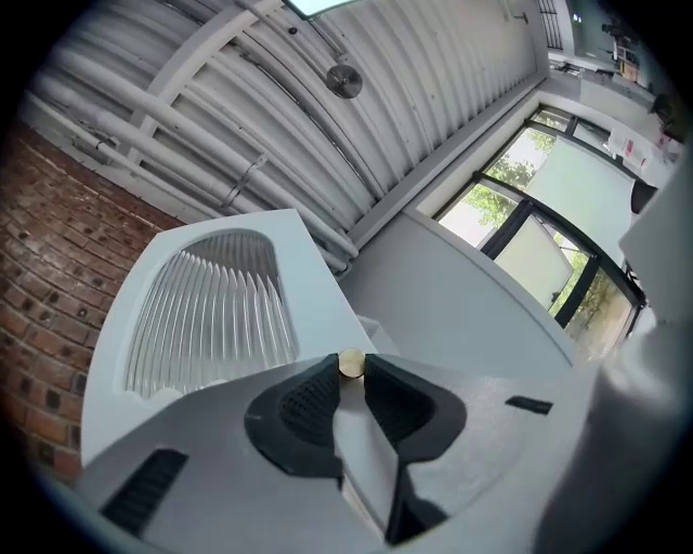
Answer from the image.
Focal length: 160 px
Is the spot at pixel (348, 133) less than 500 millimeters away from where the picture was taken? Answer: no
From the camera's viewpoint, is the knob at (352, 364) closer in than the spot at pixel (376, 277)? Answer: yes
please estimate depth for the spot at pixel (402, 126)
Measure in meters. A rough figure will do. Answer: 1.13 meters
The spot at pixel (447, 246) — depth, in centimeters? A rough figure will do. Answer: 116 centimeters
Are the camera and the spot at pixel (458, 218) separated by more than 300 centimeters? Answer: no
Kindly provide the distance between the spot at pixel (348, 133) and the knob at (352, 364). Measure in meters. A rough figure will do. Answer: 1.49 meters
